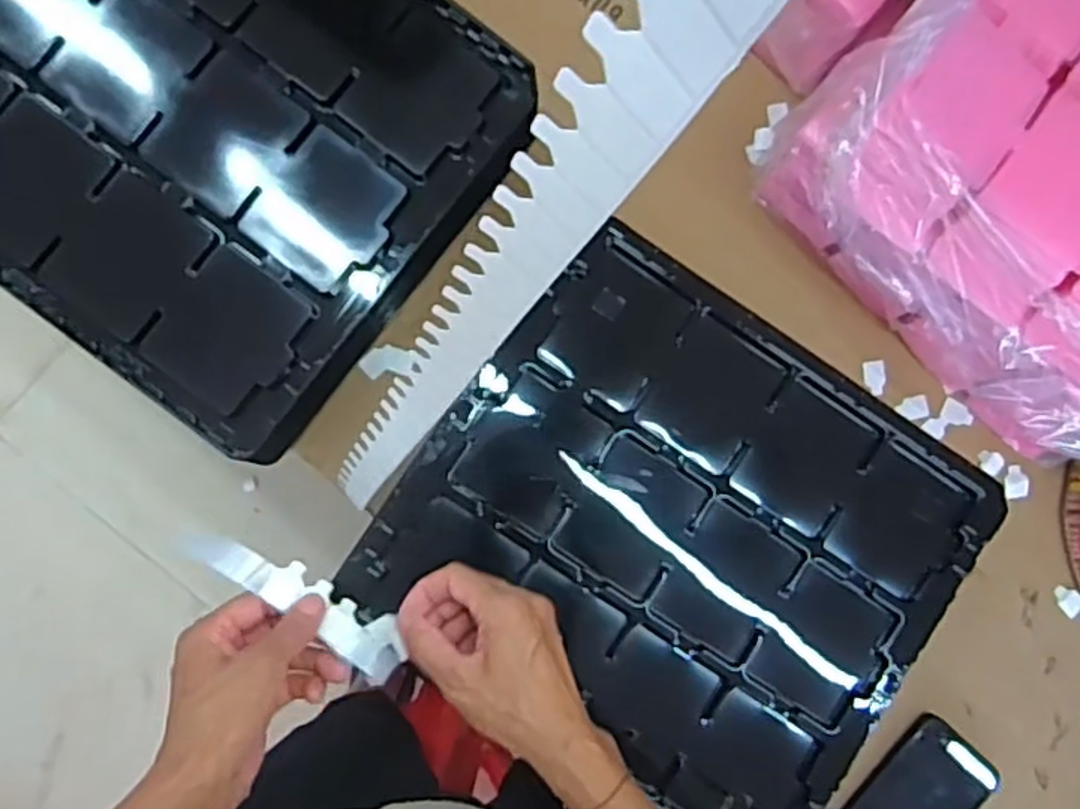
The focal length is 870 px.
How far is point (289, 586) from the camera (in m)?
0.521
